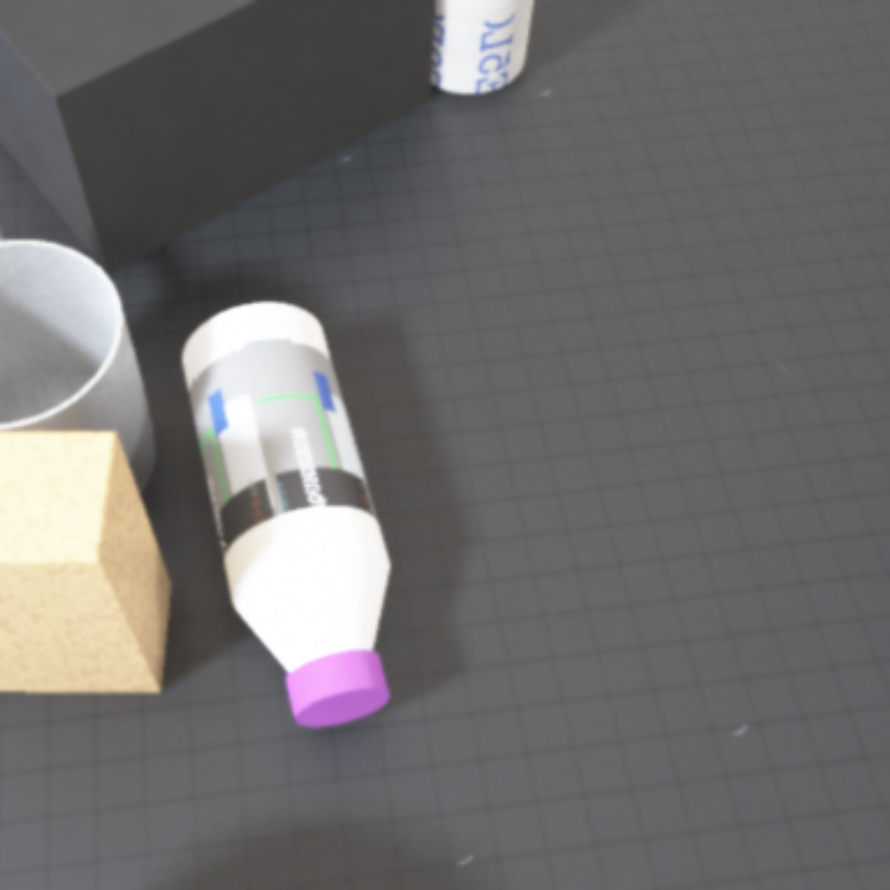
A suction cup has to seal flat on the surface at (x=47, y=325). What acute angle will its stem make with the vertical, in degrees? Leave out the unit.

89

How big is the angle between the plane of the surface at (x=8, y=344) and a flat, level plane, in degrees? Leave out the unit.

88

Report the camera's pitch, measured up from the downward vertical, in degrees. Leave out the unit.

31

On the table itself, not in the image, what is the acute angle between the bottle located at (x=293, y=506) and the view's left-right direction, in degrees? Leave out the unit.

74

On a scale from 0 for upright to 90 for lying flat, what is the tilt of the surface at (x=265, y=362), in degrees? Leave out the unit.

87

